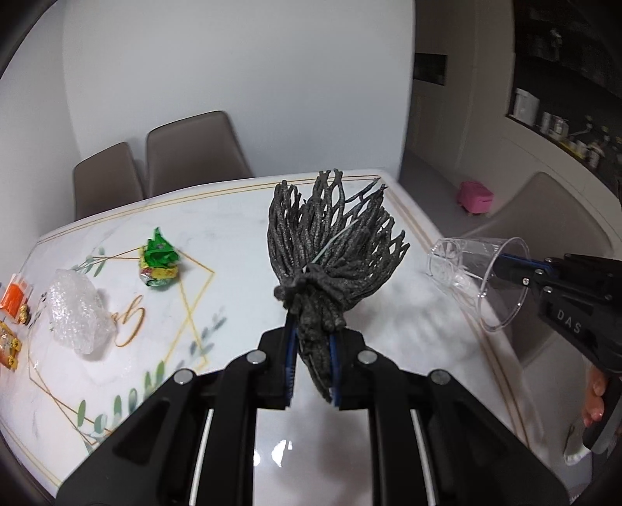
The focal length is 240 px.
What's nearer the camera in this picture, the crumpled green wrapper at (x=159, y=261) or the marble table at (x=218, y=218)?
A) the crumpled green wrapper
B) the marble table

A

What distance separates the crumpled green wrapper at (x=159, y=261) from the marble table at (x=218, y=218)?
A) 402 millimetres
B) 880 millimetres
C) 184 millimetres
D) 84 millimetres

C

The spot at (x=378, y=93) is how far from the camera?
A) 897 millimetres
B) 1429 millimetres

A

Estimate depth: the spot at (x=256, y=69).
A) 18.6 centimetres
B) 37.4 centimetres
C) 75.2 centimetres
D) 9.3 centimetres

C

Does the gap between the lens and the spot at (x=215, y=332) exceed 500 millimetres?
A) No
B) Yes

A

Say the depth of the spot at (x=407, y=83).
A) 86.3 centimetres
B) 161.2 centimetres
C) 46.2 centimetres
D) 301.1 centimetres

A

